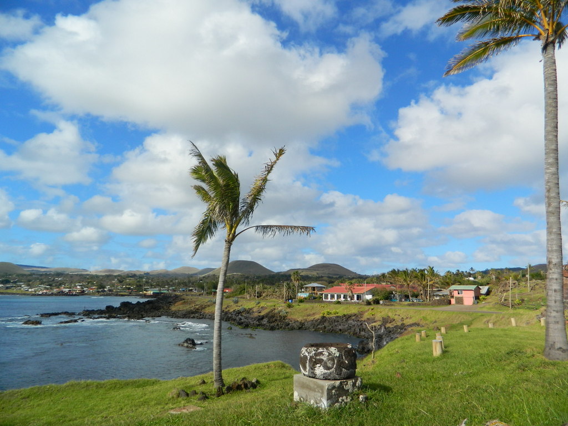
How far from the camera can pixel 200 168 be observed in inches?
625

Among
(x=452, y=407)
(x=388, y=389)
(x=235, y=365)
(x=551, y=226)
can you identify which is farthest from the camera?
(x=235, y=365)

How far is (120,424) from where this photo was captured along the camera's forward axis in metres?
8.77

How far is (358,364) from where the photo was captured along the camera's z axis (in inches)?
977

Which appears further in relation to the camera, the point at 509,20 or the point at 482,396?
the point at 509,20

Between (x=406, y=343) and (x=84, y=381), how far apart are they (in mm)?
20101

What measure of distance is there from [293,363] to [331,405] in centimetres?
2994

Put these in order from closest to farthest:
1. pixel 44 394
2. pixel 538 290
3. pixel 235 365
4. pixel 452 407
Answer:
pixel 452 407 < pixel 44 394 < pixel 235 365 < pixel 538 290

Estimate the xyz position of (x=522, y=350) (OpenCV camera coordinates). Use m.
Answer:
(8.61, 4.97, 12.50)

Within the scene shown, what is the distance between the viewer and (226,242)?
1645 centimetres

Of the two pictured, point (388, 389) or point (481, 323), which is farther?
point (481, 323)

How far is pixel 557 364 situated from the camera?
10.1 metres

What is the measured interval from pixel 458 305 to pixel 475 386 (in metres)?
56.8

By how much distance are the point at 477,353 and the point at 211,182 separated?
12975 mm

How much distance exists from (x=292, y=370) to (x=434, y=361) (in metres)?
9.87

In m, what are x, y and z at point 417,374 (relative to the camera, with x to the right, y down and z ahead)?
(4.02, 4.85, 10.40)

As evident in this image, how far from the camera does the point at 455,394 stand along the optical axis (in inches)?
302

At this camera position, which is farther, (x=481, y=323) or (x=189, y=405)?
(x=481, y=323)

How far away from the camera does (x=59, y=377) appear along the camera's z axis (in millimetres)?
29641

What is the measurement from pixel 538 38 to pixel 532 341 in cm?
1294

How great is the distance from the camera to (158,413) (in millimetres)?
11727

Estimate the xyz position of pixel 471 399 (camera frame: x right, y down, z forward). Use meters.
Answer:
(3.78, 3.76, 6.97)

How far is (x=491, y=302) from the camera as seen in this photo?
55.0 m
